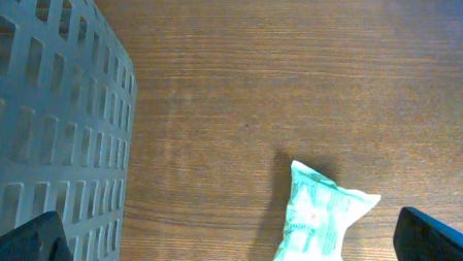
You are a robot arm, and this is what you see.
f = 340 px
[request] How far is the grey plastic lattice basket at pixel (43,113) from the end of the gripper fingers? Tell me briefly.
[reply] Straight-line range from the fingertips to the grey plastic lattice basket at pixel (43,113): 13.6 cm.
[request] Say whether the arm needs to shift left or right to align with the mint packet. Tell me briefly.
[reply] From the hand's current position, the mint packet is to the right.
